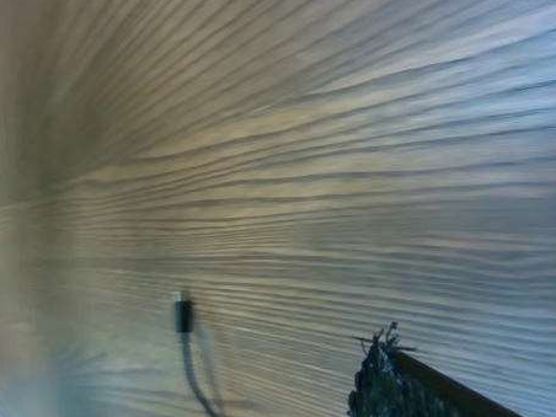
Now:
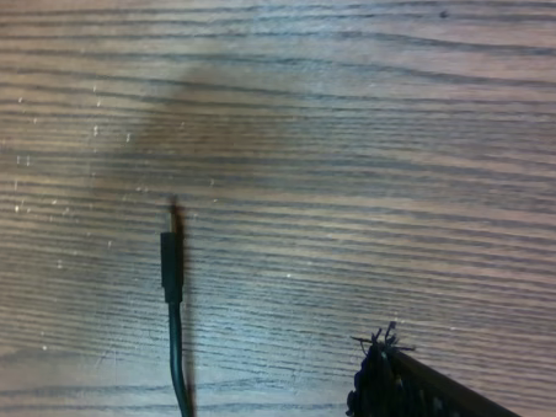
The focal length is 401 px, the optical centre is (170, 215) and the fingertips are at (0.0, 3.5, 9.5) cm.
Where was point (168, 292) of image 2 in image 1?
[181, 337]
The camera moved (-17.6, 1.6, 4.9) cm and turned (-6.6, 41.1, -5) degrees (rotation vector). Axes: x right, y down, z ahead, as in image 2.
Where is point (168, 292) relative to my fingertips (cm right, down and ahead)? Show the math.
Match in image 1: (181, 337)
Lens distortion: small
Without the rotation = (181, 337) rotated by (6.6, -41.1, 5) degrees = (-169, 300)
Shift in x = -169 - 168 = -337 px
Pixels from centre = -169 - 170 = -339 px
Depth = (focal length · move right - pixels from centre · move ahead) / shift = (401 · (-17.6) - (-339) · 4.9) / (-337) = (-7057.6 - (-1661.1)) / (-337) = -5396.5 / (-337) = 16.0 cm
Right of the camera = (x - centre x) · depth / focal length = (168 - 170) · 16.0 / 401 = -0.1 cm
Down from the camera = (y - centre y) · depth / focal length = (292 - 215) · 16.0 / 401 = 3.1 cm
From the fingertips = (right, down, depth) - fingertips = (-0.1, 3.1, 16.0) - (0.0, 3.5, 9.5) = (-0.1, -0.4, 6.5) cm
Between the fingers? no
